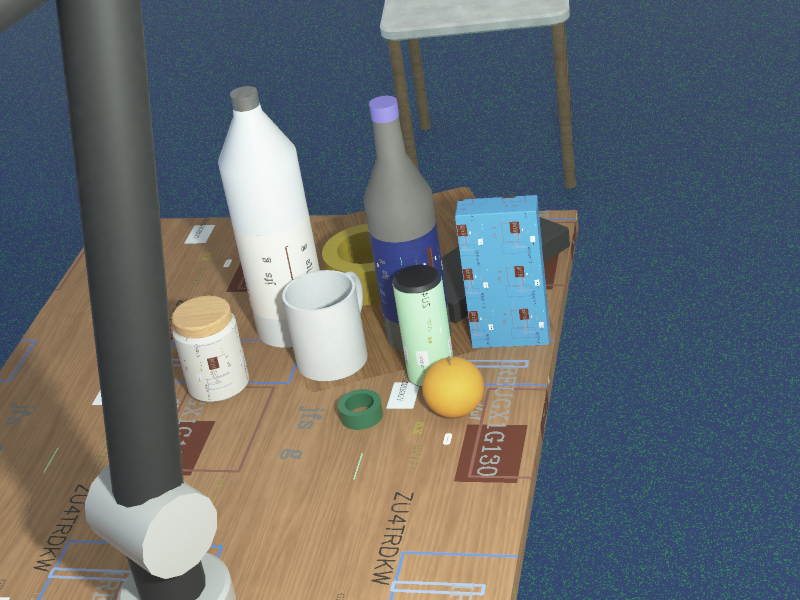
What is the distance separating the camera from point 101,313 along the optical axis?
3.907ft

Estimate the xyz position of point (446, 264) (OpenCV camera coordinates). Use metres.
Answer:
(0.056, -0.043, 1.771)

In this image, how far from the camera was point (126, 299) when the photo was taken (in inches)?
46.41

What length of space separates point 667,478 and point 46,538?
4.716 ft

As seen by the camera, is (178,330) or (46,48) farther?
(46,48)

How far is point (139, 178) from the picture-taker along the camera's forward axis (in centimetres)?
114.2

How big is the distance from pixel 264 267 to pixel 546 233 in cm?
36.5

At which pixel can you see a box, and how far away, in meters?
(503,271), 1.604 meters

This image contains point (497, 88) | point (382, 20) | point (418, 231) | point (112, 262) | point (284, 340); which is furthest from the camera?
point (497, 88)

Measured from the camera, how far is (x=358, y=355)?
1.656 meters

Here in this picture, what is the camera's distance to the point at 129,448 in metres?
1.242

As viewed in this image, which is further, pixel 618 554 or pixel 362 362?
pixel 618 554

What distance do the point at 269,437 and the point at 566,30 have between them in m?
2.995

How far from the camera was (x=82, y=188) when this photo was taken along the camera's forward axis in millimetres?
1146

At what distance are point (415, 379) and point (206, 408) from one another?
23.9 cm

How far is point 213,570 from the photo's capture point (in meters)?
1.369

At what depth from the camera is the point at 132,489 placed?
126.1cm

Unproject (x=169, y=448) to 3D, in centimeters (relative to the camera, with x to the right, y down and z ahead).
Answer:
(-19.8, 12.8, 125.7)
